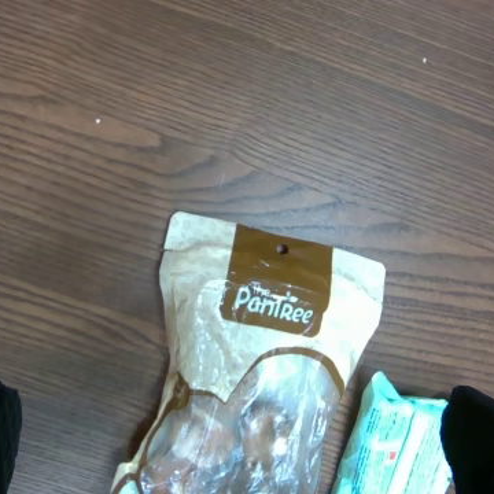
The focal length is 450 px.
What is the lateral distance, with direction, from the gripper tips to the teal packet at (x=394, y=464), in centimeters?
10.9cm to the right
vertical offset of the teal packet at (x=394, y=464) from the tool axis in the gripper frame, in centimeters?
18.0cm down
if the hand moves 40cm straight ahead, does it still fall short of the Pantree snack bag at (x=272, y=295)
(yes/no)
No
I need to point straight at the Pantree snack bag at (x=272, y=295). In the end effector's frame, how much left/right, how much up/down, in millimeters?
29mm to the right, then 79mm down
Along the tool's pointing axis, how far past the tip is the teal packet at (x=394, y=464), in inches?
About 4.9in
